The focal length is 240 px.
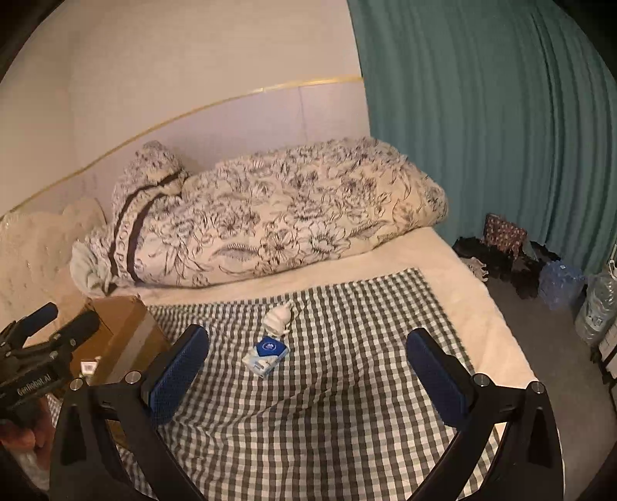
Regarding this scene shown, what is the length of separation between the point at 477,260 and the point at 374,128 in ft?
3.588

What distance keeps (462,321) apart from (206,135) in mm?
1385

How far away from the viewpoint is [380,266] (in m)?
0.575

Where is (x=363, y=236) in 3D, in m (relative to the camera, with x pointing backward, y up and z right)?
(-0.620, 0.060, 0.147)

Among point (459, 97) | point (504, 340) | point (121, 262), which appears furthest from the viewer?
point (459, 97)

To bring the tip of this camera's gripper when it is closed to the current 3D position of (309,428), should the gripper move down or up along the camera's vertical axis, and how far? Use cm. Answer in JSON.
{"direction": "down", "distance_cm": 20.7}

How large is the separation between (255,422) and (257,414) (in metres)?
0.015

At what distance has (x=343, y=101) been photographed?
101.7cm

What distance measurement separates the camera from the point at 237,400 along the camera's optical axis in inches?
13.27

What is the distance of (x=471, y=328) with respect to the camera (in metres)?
0.350

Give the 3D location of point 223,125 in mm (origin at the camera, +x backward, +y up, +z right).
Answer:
(-1080, 722, -459)

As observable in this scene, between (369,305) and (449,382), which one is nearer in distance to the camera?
(449,382)

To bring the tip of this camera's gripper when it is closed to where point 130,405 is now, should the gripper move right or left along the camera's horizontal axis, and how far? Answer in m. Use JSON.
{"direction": "left", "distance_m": 0.058}

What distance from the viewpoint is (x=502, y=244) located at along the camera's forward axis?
133.4cm

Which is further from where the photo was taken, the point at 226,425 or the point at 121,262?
the point at 121,262

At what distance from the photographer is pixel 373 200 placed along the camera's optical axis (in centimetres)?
64.3

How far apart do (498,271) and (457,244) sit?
381 mm

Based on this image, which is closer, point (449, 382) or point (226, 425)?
point (449, 382)

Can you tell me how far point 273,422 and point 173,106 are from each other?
1.512m

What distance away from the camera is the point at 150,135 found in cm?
107.5

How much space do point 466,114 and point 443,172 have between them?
1.423 feet

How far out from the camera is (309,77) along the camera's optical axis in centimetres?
95.2

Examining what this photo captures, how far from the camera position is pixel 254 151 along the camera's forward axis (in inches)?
45.84

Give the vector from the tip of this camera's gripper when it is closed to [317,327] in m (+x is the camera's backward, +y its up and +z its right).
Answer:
(-0.318, -0.096, 0.017)

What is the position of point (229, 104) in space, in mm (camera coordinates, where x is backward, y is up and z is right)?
(-1019, 821, -419)

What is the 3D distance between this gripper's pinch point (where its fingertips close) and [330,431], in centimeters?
25.3

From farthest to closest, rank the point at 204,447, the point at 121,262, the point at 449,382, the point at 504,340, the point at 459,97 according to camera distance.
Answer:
the point at 459,97 → the point at 121,262 → the point at 504,340 → the point at 204,447 → the point at 449,382
